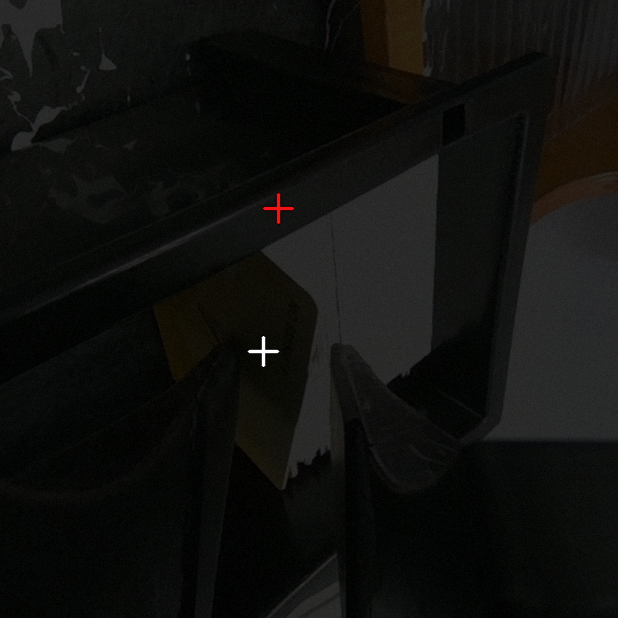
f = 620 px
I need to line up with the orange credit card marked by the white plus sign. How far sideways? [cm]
0.4 centimeters to the left
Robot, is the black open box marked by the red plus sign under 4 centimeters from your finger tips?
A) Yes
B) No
B
